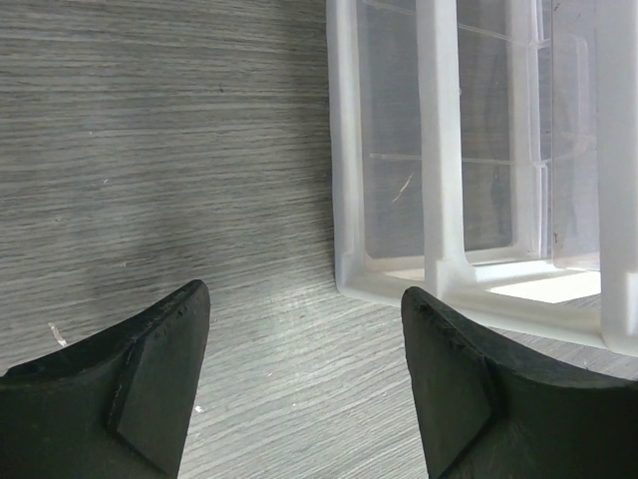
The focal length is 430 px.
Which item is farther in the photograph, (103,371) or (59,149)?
(59,149)

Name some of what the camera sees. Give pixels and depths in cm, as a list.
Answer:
- grey table (87, 150): 16.9 cm

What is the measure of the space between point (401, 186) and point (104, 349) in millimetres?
189

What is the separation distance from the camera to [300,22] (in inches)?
8.55

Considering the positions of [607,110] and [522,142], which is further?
[522,142]

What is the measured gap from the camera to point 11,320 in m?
0.156

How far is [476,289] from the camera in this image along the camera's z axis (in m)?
0.168

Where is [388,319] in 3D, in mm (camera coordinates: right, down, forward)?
(40, 46, 247)

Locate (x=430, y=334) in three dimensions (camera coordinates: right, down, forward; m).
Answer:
(0.029, 0.025, 0.112)

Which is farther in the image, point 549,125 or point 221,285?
point 549,125

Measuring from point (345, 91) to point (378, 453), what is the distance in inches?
7.83

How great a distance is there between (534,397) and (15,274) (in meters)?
0.173

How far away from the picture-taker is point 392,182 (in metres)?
0.240

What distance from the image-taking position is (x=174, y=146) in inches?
7.33

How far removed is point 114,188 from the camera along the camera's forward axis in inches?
6.85

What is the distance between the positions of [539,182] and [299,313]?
0.175 metres

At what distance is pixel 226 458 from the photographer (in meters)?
0.199

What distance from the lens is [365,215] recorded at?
22.6cm
